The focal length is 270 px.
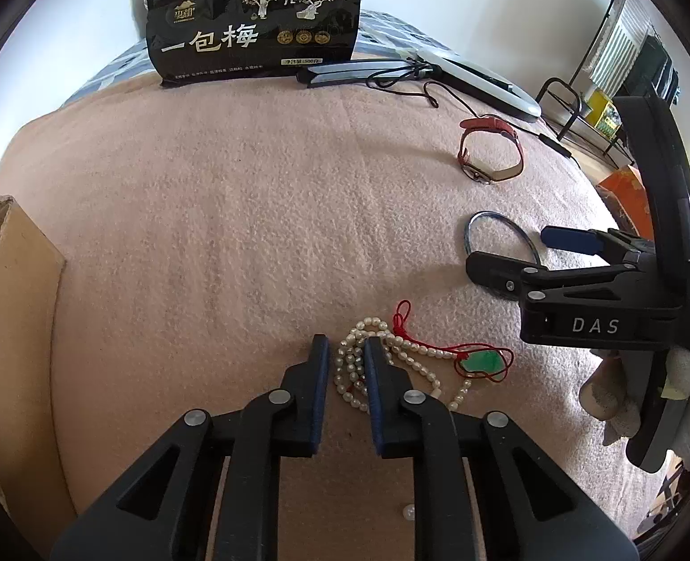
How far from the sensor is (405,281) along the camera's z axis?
143 millimetres

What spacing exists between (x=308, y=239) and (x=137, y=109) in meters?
0.266

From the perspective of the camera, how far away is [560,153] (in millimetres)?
302

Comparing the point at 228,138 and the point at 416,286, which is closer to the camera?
the point at 416,286

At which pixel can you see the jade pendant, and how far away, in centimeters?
(483, 363), 12.6 centimeters

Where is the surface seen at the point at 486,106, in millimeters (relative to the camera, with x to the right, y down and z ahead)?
(209, -253, 304)

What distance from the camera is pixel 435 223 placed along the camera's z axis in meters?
0.167

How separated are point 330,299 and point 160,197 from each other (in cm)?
12.9

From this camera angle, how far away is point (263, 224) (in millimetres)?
145

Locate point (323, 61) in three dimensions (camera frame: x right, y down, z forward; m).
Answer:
(-0.024, -0.245, 0.237)

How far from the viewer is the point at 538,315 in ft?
0.284

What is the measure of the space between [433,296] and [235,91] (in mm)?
266

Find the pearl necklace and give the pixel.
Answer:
(358, 352)

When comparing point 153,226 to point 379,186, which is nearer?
point 153,226

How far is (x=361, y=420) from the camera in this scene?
0.354 feet

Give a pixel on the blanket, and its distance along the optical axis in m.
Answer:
(236, 225), 0.142 m

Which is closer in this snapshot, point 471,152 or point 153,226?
point 153,226

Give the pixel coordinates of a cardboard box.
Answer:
[17, 314]

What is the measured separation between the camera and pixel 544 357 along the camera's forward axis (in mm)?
134

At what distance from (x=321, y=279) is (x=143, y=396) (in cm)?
10.6

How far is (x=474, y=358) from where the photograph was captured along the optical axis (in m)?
0.126
